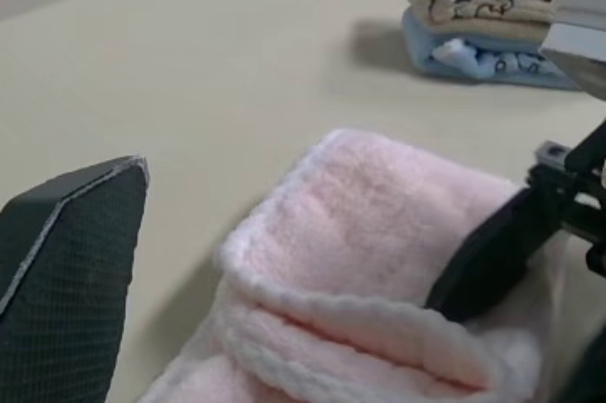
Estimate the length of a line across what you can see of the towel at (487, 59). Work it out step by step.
Actual size ≈ 3.5 cm
Edges: (482, 81), (493, 37)
Size in the image = sqrt((493 - 482)^2 + (81 - 37)^2) = 45 px
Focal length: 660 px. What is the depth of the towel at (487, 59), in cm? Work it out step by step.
Depth = focal length * actual size / size in the image = 660 * 3.5 / 45 = 51.3 cm
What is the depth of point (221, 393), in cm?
21.1
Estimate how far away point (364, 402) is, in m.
0.194
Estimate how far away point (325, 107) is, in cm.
44.1
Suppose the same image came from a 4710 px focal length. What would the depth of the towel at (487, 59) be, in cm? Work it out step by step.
Depth = focal length * actual size / size in the image = 4710 * 3.5 / 45 = 366.3 cm
